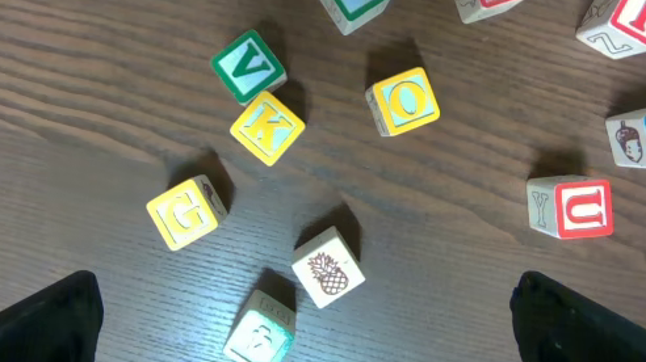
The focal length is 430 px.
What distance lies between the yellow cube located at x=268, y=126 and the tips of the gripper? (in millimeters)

141 millimeters.

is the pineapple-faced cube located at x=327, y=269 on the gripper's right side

Yes.

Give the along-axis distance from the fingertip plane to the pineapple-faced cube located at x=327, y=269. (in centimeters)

10.5 centimeters.

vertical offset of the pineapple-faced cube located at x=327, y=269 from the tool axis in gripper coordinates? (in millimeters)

88 millimeters down.

